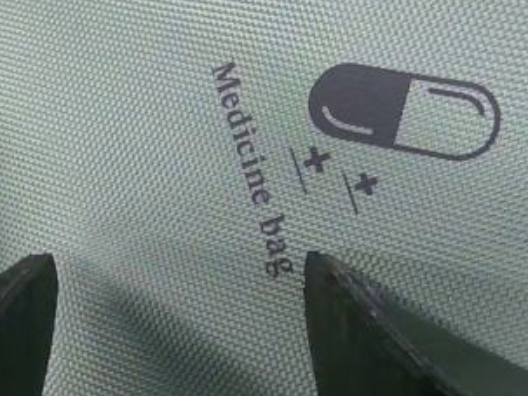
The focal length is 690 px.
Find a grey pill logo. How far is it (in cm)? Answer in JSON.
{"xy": [380, 107], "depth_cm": 13.7}
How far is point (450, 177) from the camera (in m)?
0.130
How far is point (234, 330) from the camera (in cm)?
14.5
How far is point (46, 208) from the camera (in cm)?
16.7
